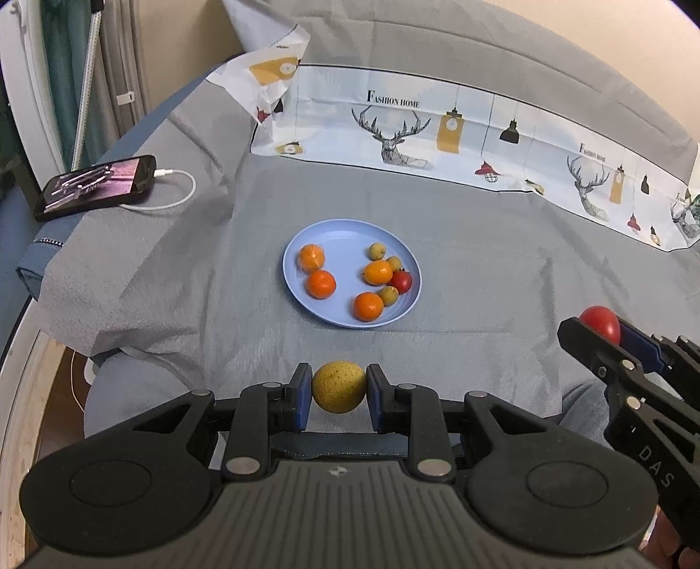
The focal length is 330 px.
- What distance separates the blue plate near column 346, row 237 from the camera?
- roughly 0.504 m
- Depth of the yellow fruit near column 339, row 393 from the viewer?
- roughly 0.124 m
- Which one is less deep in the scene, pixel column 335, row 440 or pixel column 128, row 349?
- pixel column 128, row 349
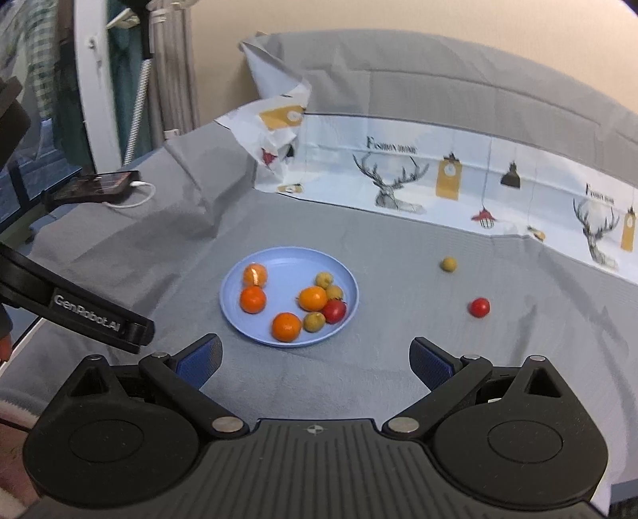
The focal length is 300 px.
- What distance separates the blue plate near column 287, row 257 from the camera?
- roughly 0.489 m
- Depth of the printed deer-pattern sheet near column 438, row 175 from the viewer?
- roughly 0.681 m
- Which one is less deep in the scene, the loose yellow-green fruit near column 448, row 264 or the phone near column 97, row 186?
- the phone
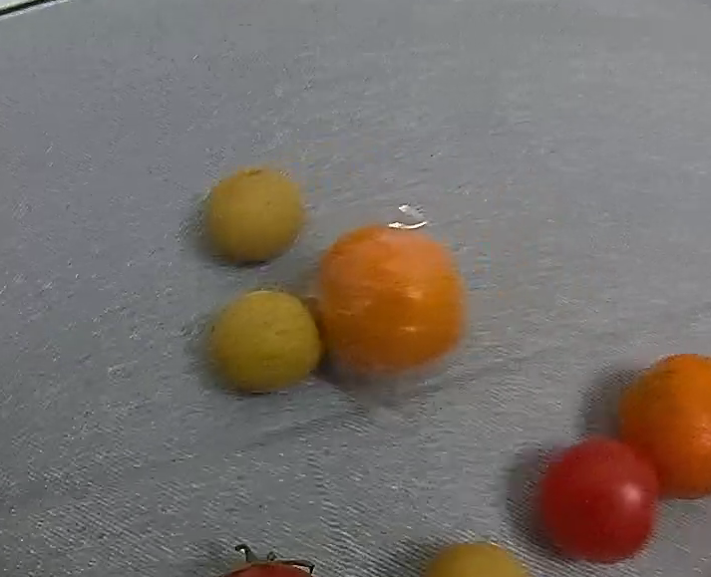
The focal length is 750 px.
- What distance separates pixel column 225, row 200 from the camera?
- roughly 0.198 m
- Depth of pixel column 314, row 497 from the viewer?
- roughly 0.171 m
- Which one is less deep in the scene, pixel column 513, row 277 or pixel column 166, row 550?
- pixel column 166, row 550
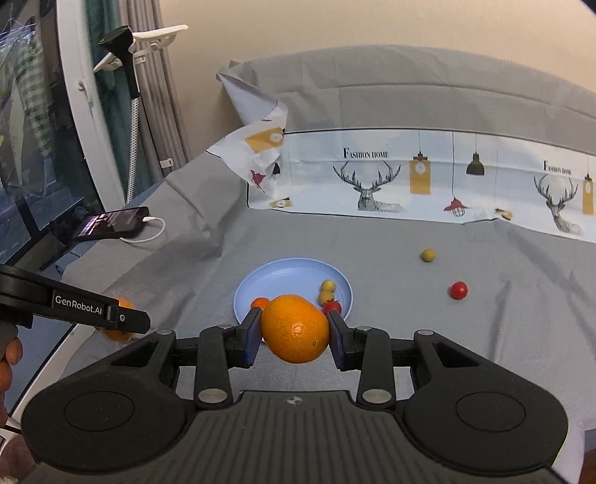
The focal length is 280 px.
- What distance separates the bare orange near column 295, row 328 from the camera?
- roughly 0.114 m
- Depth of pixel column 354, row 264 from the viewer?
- roughly 0.539 m
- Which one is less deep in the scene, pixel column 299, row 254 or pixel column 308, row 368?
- pixel column 308, row 368
